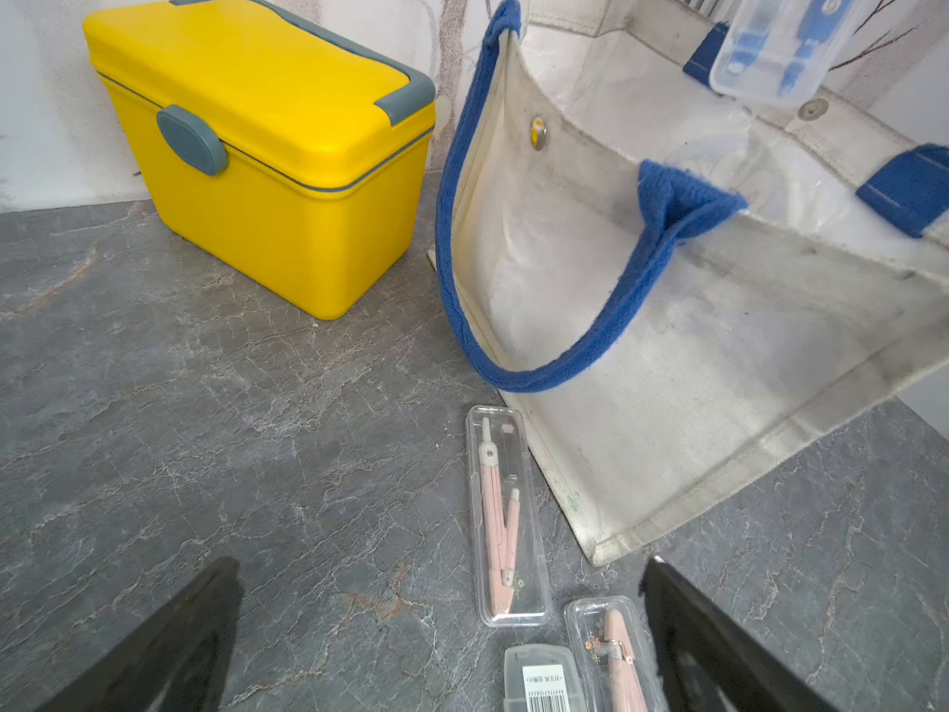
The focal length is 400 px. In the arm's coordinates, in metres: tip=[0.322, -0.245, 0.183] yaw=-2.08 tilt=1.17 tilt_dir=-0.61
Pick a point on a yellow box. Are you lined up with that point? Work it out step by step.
Yellow box: pixel (279, 124)
Spot straight below the gripper: (376, 650)
Gap right in the picture ≈ -0.093 m
Gap up in the picture ≈ 0.224 m
Picture right, in the arm's axes = (cos(yaw), sin(yaw)) = (cos(-2.08), sin(-2.08)) = (-0.487, -0.873)
Picture up, in the arm's axes = (-sin(yaw), cos(yaw)) = (0.873, -0.487)
Move = gap right * picture right + gap up * picture up = -0.093 * (-0.487, -0.873) + 0.224 * (0.873, -0.487) = (0.241, -0.028) m
Target = tip + move = (0.322, -0.245) + (0.241, -0.028) = (0.563, -0.273) m
Distance to move = sqrt(0.241^2 + (-0.028)^2) = 0.243 m
Lined up (within 0.02 m)? 0.243 >= 0.02, so no
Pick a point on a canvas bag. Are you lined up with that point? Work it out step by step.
Canvas bag: pixel (801, 307)
Spot straight below the gripper: (376, 650)
Gap right in the picture ≈ 0.122 m
Gap up in the picture ≈ 0.077 m
Picture right, in the arm's axes = (cos(yaw), sin(yaw)) = (cos(-2.08), sin(-2.08)) = (-0.487, -0.873)
Picture up, in the arm's axes = (-sin(yaw), cos(yaw)) = (0.873, -0.487)
Move = gap right * picture right + gap up * picture up = 0.122 * (-0.487, -0.873) + 0.077 * (0.873, -0.487) = (0.008, -0.144) m
Target = tip + move = (0.322, -0.245) + (0.008, -0.144) = (0.330, -0.389) m
Distance to move = sqrt(0.008^2 + (-0.144)^2) = 0.144 m
Lined up (within 0.02 m)? 0.144 >= 0.02, so no
